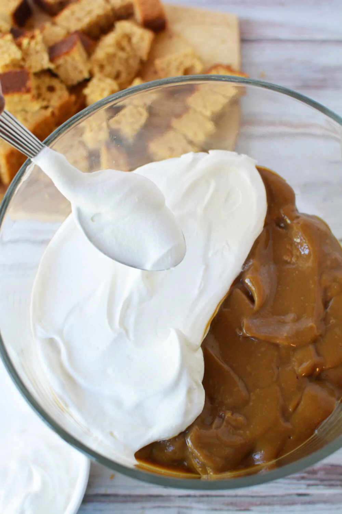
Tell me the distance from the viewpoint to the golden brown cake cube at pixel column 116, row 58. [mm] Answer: Roughly 522 mm
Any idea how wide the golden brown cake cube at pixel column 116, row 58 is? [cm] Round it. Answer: Roughly 3 cm
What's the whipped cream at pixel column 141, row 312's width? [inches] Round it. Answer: Roughly 4 in
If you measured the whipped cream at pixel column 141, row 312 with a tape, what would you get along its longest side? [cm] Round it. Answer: Roughly 17 cm
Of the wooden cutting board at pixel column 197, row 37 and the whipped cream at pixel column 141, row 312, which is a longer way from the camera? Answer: The wooden cutting board
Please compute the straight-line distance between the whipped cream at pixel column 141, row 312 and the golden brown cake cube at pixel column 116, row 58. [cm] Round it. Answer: Roughly 22 cm
